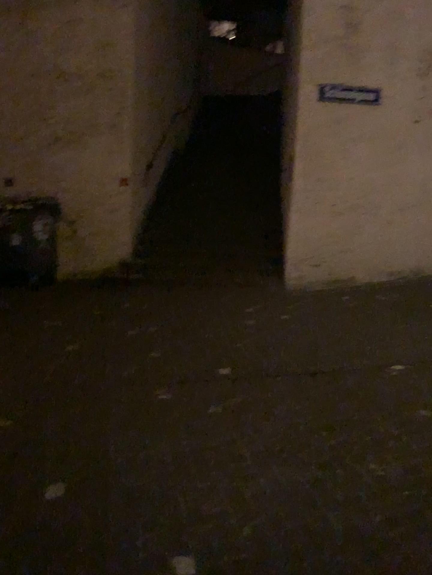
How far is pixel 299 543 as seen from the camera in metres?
2.00

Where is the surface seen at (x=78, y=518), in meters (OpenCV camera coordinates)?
(-0.62, 1.07, 2.16)

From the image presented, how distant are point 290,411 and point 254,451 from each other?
2.08 feet

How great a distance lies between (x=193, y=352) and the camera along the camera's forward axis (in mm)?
4613

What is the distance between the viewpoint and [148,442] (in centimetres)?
289

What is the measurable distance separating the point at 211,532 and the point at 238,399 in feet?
4.97

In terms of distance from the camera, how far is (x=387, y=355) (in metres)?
4.41

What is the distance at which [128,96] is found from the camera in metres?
2.24

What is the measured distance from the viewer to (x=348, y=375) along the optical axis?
3.98 metres

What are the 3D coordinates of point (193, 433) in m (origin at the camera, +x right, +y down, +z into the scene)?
(-0.14, 0.96, 3.02)

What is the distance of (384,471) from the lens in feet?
8.40

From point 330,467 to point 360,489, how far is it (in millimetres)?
226

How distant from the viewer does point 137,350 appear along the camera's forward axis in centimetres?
466

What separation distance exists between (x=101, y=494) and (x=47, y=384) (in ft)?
5.65

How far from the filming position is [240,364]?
4336mm

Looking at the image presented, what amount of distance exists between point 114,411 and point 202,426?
0.67m

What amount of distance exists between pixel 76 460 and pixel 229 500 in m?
0.93

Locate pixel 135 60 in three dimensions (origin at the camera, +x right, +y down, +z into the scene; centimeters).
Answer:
(-38, -106, 229)
